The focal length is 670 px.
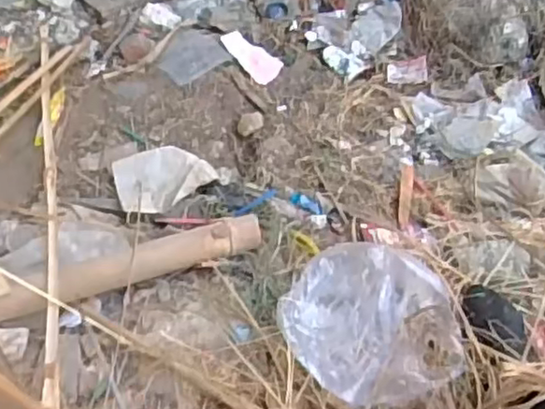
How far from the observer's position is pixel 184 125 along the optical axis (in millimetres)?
1140

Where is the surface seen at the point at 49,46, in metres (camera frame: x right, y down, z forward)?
(-0.416, -0.296, 1.241)

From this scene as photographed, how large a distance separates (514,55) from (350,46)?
0.30 metres

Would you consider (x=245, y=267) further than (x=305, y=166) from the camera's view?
No

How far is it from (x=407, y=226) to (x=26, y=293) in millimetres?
524

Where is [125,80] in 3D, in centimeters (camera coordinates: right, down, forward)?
(-26.3, -22.5, 119.4)

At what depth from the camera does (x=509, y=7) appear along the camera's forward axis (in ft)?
3.72

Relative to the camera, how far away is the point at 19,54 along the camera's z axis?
1233 millimetres

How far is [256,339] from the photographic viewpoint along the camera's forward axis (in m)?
0.83

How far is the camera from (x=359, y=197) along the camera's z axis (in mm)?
1014

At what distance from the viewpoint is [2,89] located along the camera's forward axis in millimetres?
1184

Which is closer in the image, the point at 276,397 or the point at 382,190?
the point at 276,397

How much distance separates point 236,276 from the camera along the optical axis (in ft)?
2.96

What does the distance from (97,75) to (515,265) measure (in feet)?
2.55

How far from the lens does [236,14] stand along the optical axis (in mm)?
1305

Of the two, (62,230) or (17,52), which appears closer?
(62,230)

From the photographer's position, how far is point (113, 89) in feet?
3.88

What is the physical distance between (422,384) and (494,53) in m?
0.64

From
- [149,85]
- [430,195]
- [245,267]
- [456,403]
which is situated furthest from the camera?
[149,85]

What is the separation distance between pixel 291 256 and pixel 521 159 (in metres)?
0.40

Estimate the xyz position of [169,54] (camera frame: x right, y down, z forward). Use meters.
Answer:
(-0.190, -0.279, 1.225)

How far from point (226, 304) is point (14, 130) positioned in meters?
0.48

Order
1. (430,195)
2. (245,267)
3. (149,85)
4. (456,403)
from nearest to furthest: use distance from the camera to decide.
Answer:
(456,403) → (245,267) → (430,195) → (149,85)
